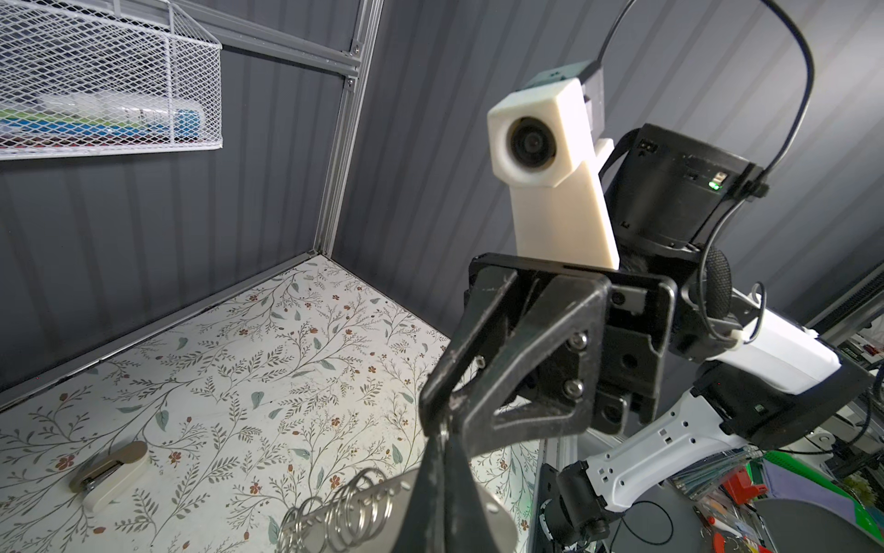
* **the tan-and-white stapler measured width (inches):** 1.7
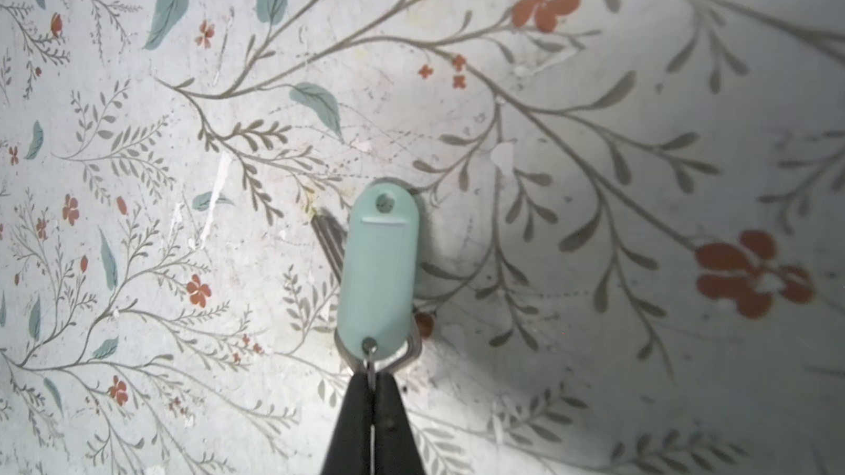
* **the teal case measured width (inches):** 0.9
